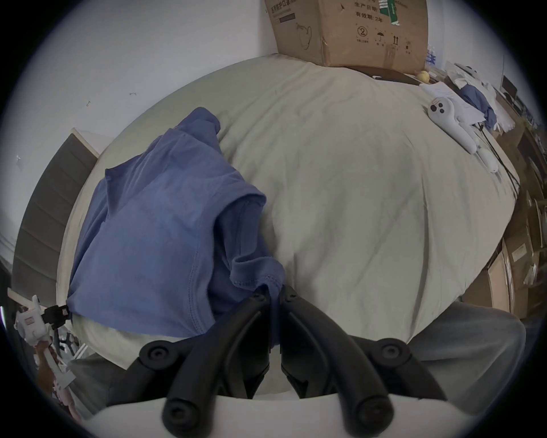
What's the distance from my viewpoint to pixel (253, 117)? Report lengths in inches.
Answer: It's roughly 8.8 in from the lens.
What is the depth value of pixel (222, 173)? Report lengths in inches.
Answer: 5.9 in, roughly.
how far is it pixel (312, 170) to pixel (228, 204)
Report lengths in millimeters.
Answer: 90 mm
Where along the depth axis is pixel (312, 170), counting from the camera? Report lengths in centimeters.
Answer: 15.6 cm or so.
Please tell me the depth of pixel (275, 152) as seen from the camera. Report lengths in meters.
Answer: 0.176 m, roughly.
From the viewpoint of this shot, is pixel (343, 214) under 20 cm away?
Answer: Yep.
